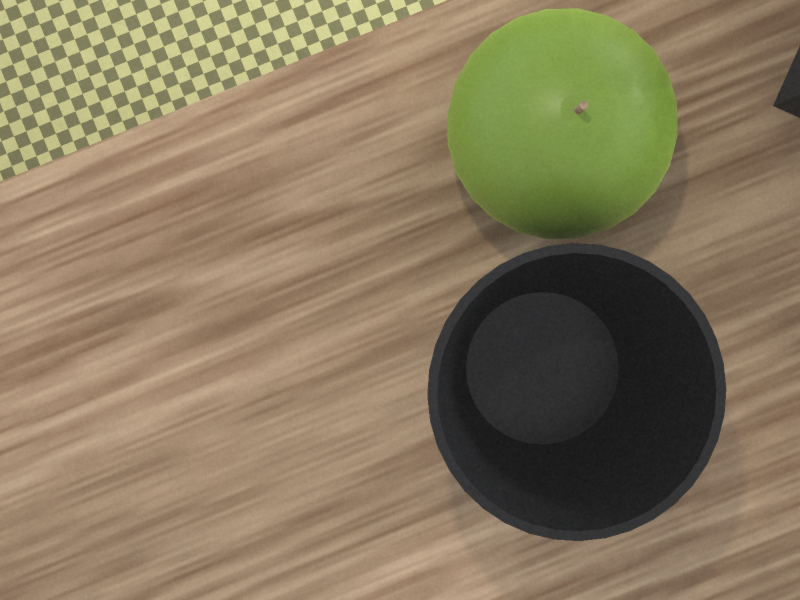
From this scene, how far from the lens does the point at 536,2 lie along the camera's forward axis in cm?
39.8

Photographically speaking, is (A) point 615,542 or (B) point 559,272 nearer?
(B) point 559,272

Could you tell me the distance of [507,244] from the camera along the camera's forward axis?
15.79 inches

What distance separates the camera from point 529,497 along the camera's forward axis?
0.344m

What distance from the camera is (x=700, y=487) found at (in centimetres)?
40.4

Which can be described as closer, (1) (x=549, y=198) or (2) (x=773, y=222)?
(1) (x=549, y=198)

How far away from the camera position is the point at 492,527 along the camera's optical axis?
404mm

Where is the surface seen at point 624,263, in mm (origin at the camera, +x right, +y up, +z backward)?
(67, 11, -322)

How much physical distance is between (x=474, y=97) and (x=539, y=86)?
0.074 feet

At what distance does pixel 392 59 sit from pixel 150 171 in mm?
99

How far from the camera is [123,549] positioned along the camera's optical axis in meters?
0.405

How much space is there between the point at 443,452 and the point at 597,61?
0.129m

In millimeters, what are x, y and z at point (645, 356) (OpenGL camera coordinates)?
(85, -20, -372)

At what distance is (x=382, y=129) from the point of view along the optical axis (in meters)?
0.400

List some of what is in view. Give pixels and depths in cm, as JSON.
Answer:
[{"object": "cup", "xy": [576, 392], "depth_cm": 39.9}]

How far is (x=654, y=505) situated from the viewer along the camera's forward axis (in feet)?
1.059

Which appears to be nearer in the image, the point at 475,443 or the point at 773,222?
the point at 475,443

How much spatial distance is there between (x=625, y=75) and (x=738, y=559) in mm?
192
